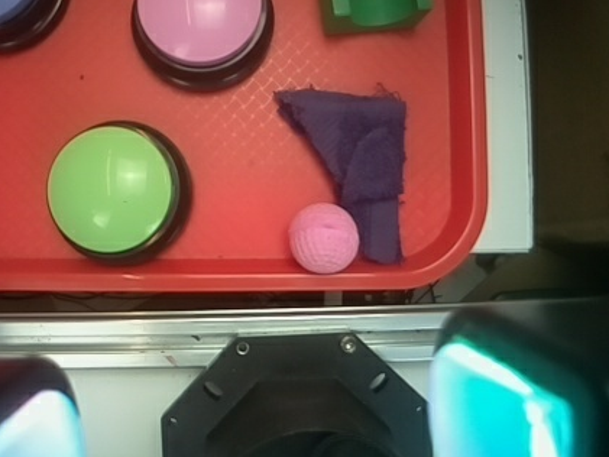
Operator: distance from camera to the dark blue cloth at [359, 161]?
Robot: Maybe 28.7 cm.
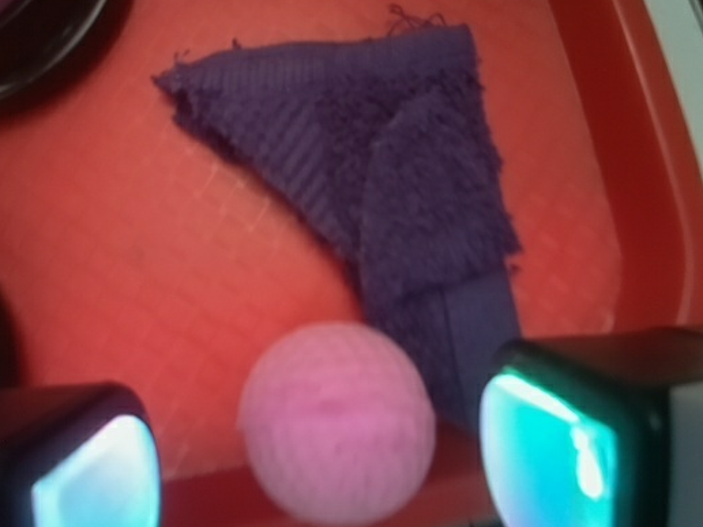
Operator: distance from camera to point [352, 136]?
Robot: Maybe 10.3 cm.
